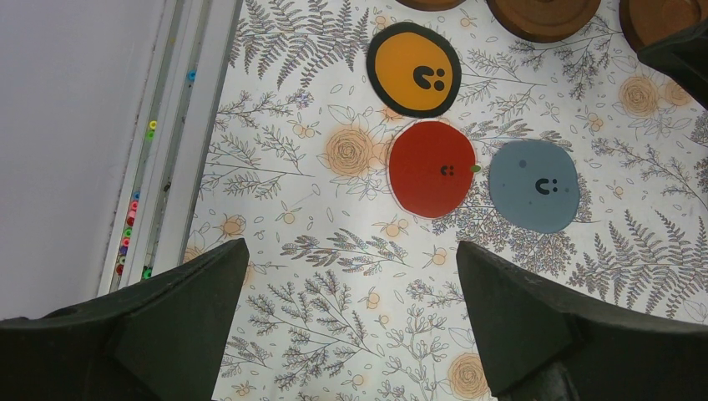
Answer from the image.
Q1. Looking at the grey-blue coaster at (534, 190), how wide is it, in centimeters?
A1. 8.4 cm

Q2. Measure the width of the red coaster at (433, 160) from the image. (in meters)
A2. 0.076 m

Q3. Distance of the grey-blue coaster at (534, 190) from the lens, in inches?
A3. 12.7 in

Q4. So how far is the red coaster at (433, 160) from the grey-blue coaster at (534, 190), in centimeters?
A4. 9.6 cm

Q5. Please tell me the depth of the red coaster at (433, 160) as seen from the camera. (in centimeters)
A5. 31.8 cm

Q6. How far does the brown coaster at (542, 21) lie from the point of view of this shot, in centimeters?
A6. 32.4 cm

